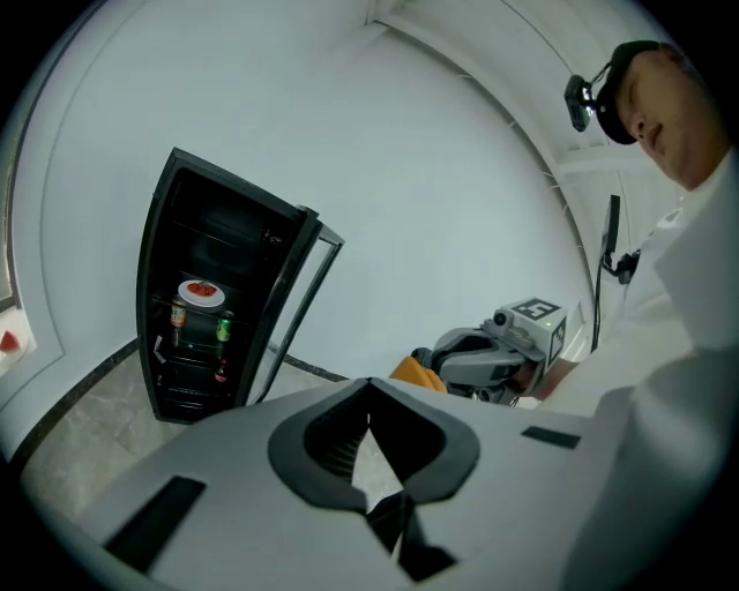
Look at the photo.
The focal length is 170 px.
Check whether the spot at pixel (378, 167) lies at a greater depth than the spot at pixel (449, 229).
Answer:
no
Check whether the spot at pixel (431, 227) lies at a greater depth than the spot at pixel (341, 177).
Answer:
yes
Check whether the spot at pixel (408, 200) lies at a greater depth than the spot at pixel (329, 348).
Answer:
no
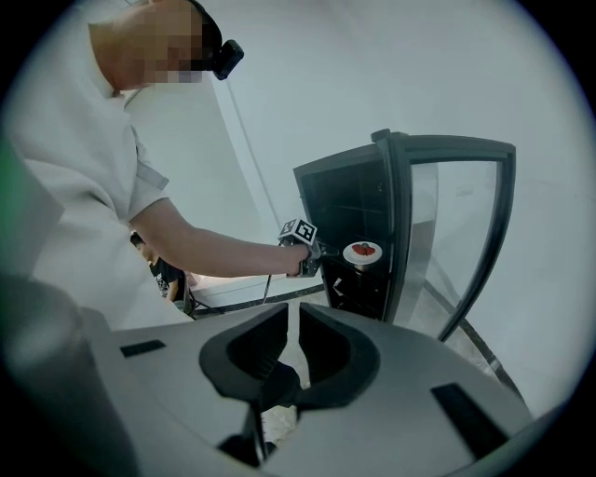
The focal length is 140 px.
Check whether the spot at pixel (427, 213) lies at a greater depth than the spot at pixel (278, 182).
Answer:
no
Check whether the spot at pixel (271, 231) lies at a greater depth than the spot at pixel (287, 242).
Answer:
yes
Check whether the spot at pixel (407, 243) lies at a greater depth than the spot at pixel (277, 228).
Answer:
no
